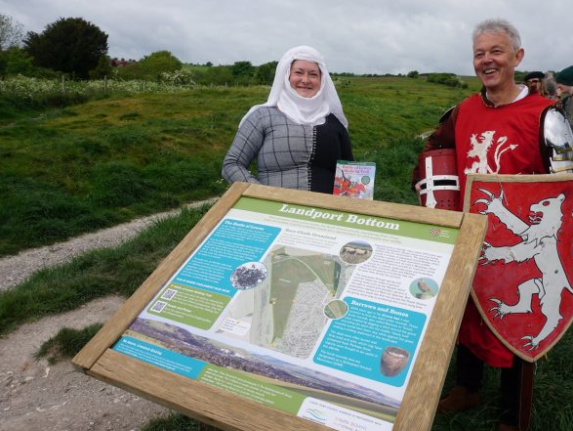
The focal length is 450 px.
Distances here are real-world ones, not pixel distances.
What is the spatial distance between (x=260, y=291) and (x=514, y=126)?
1.61 m

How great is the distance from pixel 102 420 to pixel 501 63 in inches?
120

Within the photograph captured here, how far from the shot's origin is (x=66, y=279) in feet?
14.6

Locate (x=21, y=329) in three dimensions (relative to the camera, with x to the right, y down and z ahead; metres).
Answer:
(-2.12, 0.91, 3.72)

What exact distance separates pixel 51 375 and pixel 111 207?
4261 mm

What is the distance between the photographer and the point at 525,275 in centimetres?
197

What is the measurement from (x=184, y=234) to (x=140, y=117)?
8.98 meters

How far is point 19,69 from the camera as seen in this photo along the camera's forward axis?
81.6ft

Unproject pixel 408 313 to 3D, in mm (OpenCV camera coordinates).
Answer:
(394, 314, 1460)

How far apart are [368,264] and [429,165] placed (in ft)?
3.61

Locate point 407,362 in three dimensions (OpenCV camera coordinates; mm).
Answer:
(361, 436, 1352)

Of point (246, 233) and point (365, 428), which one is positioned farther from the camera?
point (246, 233)

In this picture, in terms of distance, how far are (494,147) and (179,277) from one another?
1.71 m

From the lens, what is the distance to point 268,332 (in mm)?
1531

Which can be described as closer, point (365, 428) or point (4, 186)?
point (365, 428)

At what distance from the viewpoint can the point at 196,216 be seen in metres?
6.09

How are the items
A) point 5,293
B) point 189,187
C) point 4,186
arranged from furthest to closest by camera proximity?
point 189,187 > point 4,186 > point 5,293

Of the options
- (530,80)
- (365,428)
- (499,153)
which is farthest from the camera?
(530,80)

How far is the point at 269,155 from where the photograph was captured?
283 cm

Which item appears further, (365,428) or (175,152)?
(175,152)

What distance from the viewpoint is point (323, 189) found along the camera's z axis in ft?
9.58

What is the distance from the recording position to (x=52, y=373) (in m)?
3.22

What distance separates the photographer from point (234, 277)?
1.74 meters
